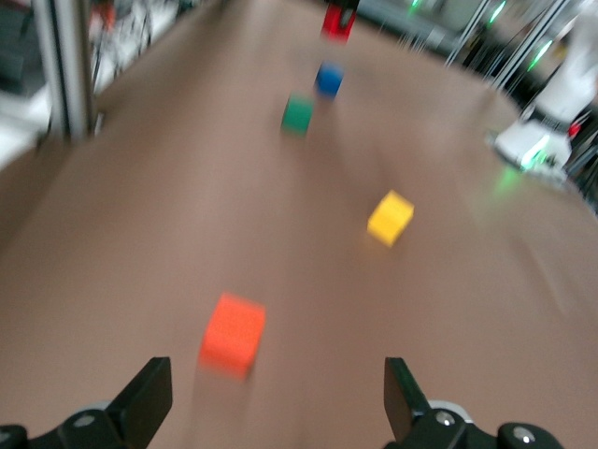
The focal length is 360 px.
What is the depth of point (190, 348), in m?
0.371
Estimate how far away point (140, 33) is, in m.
0.788
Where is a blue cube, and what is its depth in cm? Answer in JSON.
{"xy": [329, 79], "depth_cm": 88.2}
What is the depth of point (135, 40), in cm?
76.0
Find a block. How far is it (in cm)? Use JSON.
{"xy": [237, 322], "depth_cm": 35.3}
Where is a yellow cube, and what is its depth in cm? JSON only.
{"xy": [391, 217], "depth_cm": 56.9}
